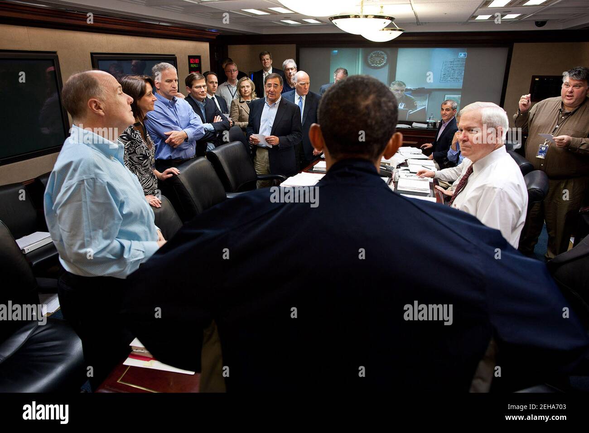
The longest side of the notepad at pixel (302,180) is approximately 0.3m.
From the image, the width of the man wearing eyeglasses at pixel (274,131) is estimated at 0.4m.
